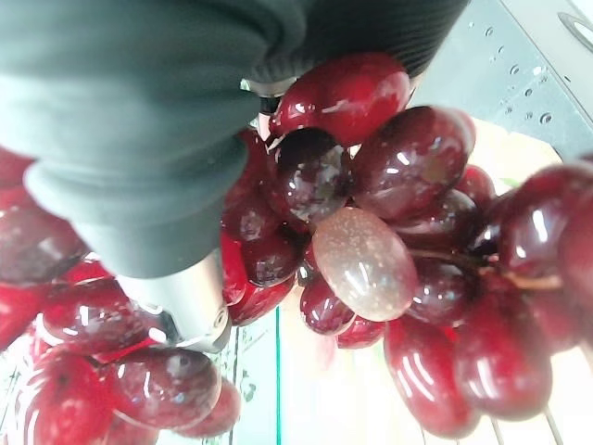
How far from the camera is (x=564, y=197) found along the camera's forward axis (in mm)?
68

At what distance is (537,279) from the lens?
0.240 ft

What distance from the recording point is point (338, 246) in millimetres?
78

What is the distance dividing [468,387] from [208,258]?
7.3 centimetres

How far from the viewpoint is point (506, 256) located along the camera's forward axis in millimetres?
78

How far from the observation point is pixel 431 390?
0.085 meters

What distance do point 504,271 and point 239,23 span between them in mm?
85

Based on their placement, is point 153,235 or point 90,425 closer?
point 153,235

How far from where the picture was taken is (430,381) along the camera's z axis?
0.085m

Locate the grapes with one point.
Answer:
[389,233]

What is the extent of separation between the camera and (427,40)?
7.2 cm

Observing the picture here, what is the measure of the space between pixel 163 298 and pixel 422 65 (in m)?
0.092

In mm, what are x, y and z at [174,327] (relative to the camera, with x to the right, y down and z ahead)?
(-27, 23, 73)

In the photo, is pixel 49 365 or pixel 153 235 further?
pixel 49 365

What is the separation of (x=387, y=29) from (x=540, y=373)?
0.087m

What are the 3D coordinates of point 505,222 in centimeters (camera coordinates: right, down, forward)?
(5.9, -0.4, 7.8)

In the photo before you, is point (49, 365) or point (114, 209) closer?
point (114, 209)

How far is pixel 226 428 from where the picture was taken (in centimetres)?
10.8
